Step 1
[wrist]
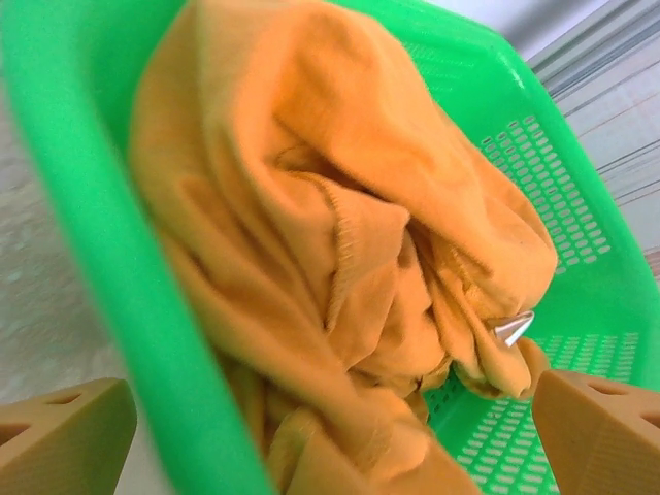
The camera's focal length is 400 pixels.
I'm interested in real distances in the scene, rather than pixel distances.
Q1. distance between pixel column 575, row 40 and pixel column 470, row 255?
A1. around 17.3 in

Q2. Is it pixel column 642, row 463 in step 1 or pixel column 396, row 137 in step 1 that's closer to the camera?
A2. pixel column 642, row 463 in step 1

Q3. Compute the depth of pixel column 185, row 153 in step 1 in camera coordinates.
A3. around 4.4 in

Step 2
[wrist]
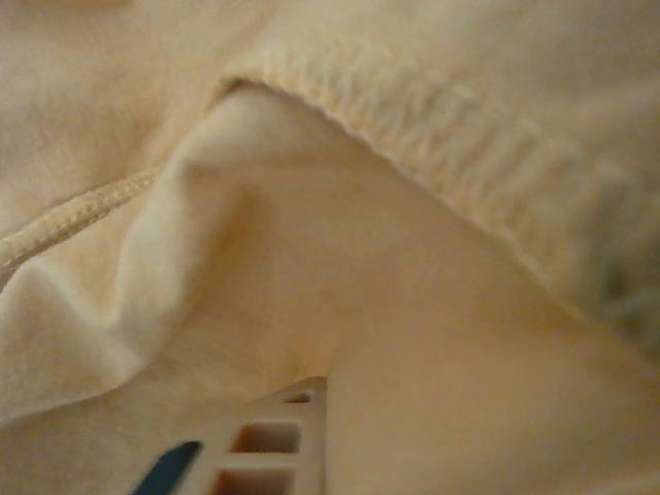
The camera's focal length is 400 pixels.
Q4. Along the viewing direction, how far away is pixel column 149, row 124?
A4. around 4.6 in

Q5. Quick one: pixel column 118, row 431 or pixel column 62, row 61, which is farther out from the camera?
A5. pixel column 62, row 61

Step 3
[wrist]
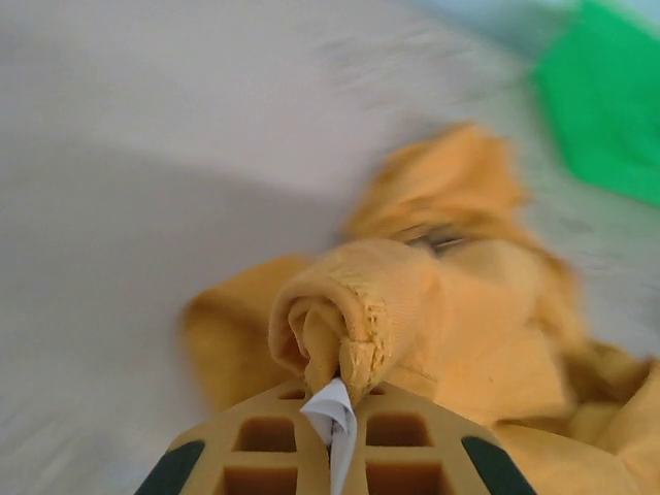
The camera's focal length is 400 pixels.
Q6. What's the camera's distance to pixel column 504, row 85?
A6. around 21.0 in

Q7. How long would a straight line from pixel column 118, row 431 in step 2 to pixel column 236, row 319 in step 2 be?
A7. around 1.6 in

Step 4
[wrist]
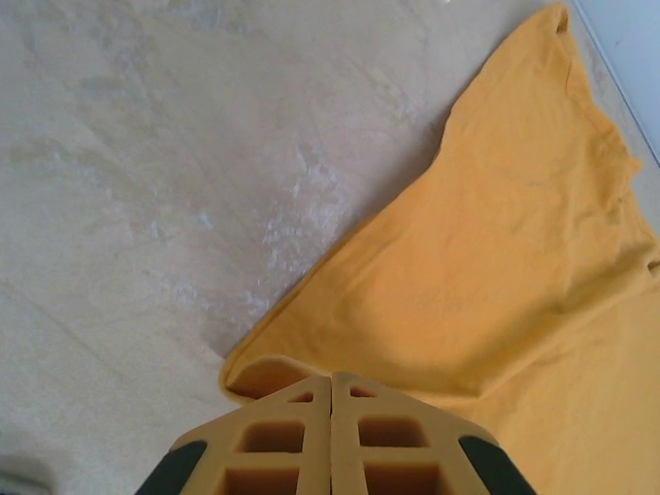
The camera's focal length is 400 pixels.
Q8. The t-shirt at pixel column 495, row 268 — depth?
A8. around 12.2 in

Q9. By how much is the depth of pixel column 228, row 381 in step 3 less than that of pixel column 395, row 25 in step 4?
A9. 2.3 in

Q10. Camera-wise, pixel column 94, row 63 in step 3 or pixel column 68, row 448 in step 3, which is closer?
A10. pixel column 68, row 448 in step 3

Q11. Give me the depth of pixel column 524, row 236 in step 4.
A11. around 13.0 in

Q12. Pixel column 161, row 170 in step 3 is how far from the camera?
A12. around 10.5 in

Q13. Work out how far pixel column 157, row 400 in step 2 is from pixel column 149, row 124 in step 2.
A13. around 3.0 in

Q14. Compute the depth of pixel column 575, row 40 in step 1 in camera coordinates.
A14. around 17.6 in

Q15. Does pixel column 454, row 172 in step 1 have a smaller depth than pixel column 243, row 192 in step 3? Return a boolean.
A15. true

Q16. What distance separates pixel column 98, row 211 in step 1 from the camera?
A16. around 3.1 in

